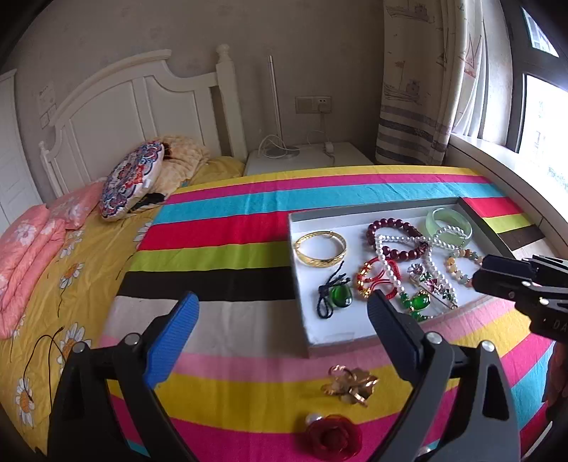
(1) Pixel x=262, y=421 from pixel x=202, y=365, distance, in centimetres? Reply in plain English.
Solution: Taking depth into account, pixel x=262, y=421 and pixel x=202, y=365 are 7.4 cm apart.
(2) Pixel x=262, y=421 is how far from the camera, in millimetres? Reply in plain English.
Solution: The distance between the lens and pixel x=262, y=421 is 124 mm.
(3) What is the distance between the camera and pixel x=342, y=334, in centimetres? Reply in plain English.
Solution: Looking through the camera, pixel x=342, y=334 is about 17.6 cm away.
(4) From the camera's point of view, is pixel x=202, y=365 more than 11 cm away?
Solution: yep
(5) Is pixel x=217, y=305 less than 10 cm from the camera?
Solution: nope
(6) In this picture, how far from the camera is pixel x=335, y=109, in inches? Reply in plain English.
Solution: The camera is separated from pixel x=335, y=109 by 36.4 in.
